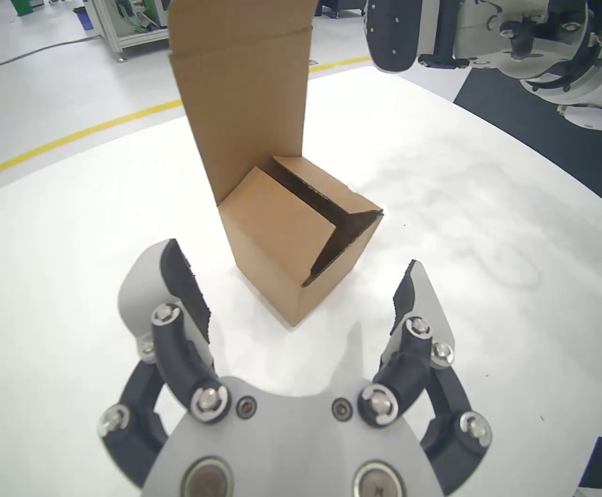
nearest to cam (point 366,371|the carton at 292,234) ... the carton at 292,234
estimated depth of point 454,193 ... 290 millimetres
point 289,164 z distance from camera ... 158 millimetres
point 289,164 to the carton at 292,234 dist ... 56 millimetres
